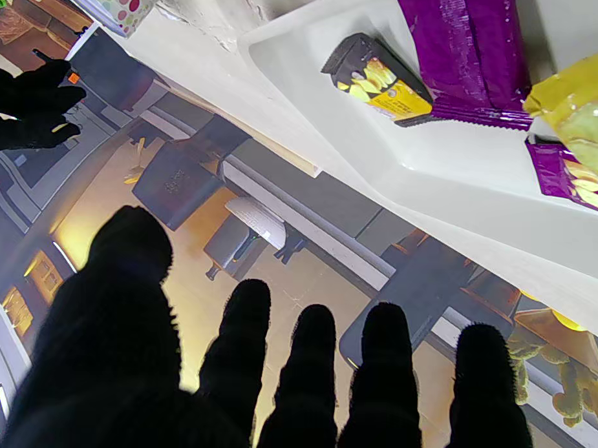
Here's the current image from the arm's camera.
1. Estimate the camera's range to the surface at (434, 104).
Approximately 21.2 centimetres
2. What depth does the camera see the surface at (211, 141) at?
Approximately 73.3 centimetres
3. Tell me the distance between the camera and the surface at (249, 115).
Approximately 66.1 centimetres
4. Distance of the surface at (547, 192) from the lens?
Approximately 23.4 centimetres
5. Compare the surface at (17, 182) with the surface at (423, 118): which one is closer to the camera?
The surface at (423, 118)
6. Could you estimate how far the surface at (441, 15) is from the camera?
Approximately 15.5 centimetres
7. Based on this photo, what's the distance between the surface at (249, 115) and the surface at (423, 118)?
Approximately 46.9 centimetres
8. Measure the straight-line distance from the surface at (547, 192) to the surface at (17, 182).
Approximately 112.2 centimetres
